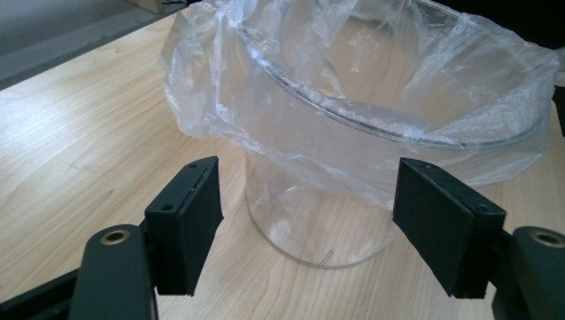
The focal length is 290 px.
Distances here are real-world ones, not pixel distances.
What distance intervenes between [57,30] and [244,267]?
1881mm

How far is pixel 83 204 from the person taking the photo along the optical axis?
0.777 feet

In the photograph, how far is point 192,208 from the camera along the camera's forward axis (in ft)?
0.25

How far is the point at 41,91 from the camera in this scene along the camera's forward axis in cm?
31.3

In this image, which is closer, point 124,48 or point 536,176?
point 536,176

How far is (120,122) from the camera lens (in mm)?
300

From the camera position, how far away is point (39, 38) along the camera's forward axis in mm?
1436

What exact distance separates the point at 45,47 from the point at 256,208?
1.72 metres

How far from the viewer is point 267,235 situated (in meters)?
0.24

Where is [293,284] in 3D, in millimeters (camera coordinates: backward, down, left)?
(-221, 95, -9)

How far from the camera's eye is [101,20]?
5.336 ft

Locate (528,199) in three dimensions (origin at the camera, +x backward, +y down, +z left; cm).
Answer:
(-31.7, 4.3, -27.1)

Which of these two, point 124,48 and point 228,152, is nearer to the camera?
point 228,152

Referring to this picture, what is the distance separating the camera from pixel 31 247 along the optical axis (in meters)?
0.21

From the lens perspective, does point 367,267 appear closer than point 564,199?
Yes

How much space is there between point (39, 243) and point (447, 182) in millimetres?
269

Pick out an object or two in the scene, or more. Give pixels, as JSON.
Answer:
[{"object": "clear jar", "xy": [313, 200]}]

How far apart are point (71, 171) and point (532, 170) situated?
0.50 metres
